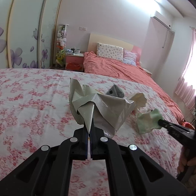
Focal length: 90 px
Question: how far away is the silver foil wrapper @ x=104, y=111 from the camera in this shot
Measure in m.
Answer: 0.132 metres

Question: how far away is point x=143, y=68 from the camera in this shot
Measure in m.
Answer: 2.566 metres

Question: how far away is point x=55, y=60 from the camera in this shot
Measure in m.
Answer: 2.094 metres

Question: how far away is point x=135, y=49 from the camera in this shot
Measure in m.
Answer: 2.249 metres

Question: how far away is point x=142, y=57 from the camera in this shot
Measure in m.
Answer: 2.487 metres

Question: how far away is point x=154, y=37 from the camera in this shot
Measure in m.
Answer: 2.072 metres

